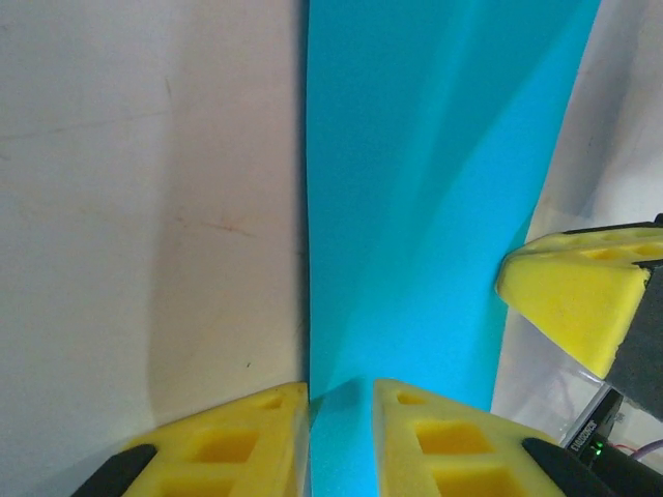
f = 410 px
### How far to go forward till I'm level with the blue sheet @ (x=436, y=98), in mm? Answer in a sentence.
Along the gripper's pointing direction, the blue sheet @ (x=436, y=98) lies ahead of the fingertips by 26 mm.

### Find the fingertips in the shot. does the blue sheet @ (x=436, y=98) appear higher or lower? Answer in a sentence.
The blue sheet @ (x=436, y=98) is higher in the shot.

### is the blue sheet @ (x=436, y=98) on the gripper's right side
Yes

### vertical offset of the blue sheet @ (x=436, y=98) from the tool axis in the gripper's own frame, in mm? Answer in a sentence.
The gripper's vertical error to the blue sheet @ (x=436, y=98), expressed in its own frame, is 63 mm up.

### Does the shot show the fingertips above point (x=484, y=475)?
Yes.

